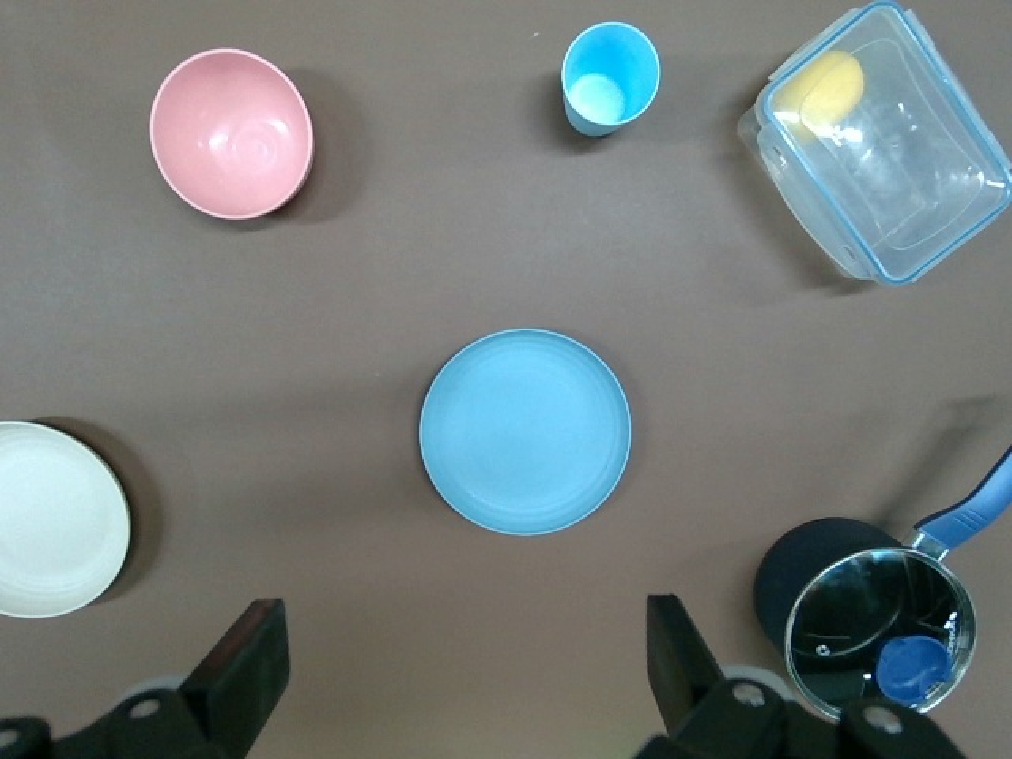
Q: For a 6.8 cm opening, is the pink plate at (230, 119) narrow enough? Answer yes or no.
A: no
Q: Can you estimate how wide the blue plate at (525, 434) actually is? Roughly is fine.
A: 20 cm
Q: Quick check: how far is the pink plate at (230, 119) from the blue plate at (525, 434)? Roughly is fine.
A: 39 cm
Q: Depth to the blue plate at (525, 434), please. Roughly is fine.
A: 59 cm
